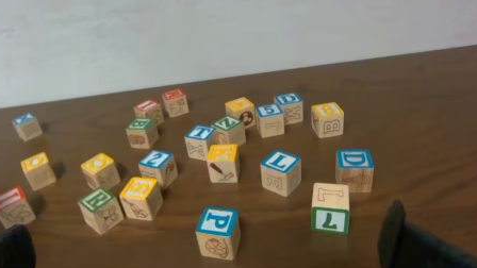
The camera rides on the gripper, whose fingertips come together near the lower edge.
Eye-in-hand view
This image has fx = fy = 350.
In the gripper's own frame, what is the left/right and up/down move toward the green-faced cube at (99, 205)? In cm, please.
left by 10.1; down by 13.1

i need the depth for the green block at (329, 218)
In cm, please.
28.9

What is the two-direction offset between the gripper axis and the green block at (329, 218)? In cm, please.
right by 10.4; down by 11.6

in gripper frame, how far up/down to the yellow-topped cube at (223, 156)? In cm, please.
down by 10.6

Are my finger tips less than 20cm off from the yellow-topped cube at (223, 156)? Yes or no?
no

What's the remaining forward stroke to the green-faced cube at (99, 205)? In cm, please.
19.7

